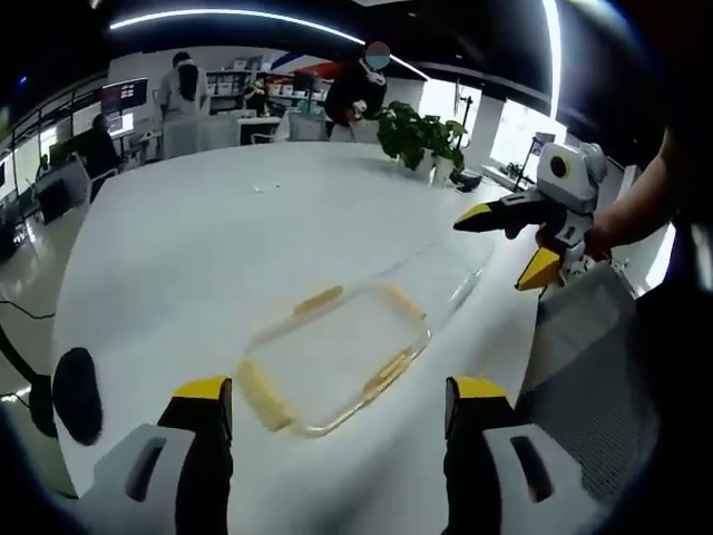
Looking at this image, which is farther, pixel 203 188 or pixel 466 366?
pixel 203 188

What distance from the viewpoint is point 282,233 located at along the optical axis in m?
0.36

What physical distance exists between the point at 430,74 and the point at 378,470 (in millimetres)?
6997

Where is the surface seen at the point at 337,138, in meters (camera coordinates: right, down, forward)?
(-0.087, -0.911, 1.464)

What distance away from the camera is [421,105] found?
4822 millimetres

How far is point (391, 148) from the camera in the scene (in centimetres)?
83.9

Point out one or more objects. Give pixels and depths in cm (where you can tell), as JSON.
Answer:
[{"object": "white table", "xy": [201, 245], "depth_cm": 29.9}, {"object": "clear plastic container", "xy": [334, 357]}]

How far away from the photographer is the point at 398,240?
409 mm

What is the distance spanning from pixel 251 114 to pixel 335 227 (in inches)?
179.16

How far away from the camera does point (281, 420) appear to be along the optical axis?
0.15m

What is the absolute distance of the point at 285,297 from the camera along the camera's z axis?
25.7 cm

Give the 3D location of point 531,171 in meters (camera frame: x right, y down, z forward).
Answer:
(3.687, -1.995, 3.385)

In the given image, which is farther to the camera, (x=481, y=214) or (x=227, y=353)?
(x=481, y=214)

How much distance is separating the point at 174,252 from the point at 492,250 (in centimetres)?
62.1

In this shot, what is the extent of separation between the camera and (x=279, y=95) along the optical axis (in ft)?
13.11

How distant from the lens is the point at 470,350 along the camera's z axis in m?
0.24

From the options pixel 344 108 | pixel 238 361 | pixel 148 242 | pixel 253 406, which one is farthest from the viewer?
pixel 344 108
